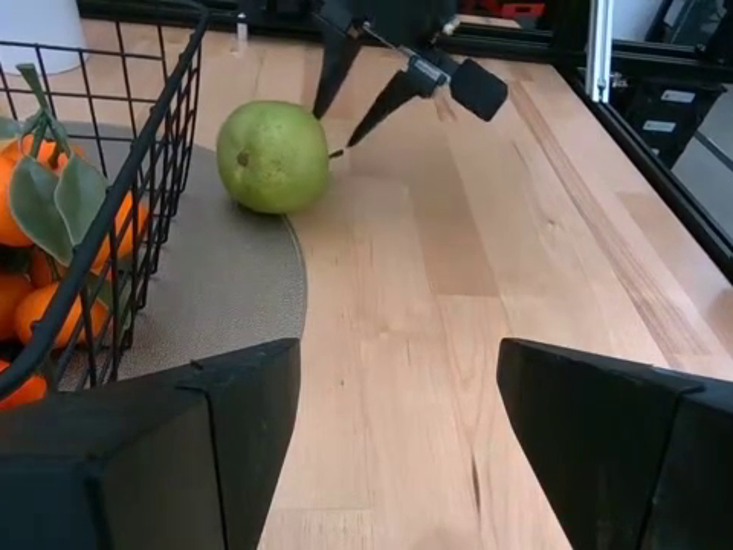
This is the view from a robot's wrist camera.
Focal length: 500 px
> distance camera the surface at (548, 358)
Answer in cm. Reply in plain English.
In camera coordinates, the surface at (548, 358) has a depth of 8.8 cm.
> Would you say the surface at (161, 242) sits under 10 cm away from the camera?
No
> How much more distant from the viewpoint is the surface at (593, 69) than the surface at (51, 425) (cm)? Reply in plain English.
The depth gap between the surface at (51, 425) and the farther surface at (593, 69) is 52.5 cm.
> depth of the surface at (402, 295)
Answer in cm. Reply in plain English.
The camera depth at the surface at (402, 295) is 32.2 cm.
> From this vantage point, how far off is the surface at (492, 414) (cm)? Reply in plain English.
In camera coordinates, the surface at (492, 414) has a depth of 25.9 cm.
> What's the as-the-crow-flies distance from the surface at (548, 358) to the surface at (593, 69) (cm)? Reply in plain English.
The direct distance between the surface at (548, 358) and the surface at (593, 69) works out to 59.2 cm.
